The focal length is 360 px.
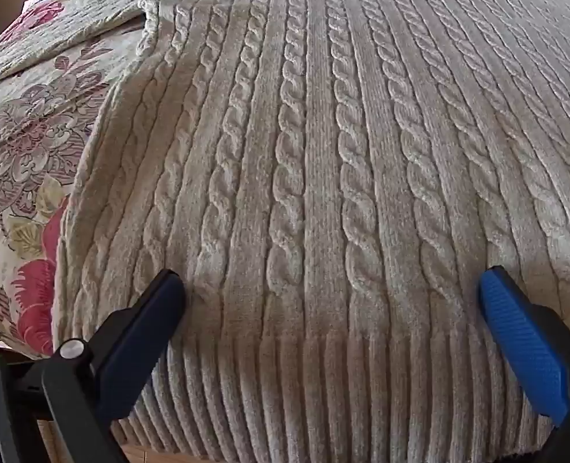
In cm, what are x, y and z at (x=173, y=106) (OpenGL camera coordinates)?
(-5.8, 6.1, -16.6)

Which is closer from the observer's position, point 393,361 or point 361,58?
point 393,361

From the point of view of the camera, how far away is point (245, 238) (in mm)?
123

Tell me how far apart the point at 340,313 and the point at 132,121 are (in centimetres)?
13.1

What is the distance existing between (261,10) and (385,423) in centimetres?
24.5

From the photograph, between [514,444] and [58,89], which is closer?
[514,444]

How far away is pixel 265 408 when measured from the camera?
0.094 meters

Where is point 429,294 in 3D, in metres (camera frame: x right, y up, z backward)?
(0.044, -0.021, -0.103)

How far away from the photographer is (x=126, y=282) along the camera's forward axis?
117mm

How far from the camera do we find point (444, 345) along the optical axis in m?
0.093

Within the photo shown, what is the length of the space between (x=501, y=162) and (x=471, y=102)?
0.129 feet

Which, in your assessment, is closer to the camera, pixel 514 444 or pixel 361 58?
pixel 514 444

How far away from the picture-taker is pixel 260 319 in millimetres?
106

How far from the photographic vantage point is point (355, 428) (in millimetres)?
88

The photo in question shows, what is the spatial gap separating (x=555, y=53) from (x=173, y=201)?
0.260 meters

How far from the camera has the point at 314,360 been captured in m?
0.097

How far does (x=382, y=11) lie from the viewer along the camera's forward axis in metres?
0.204
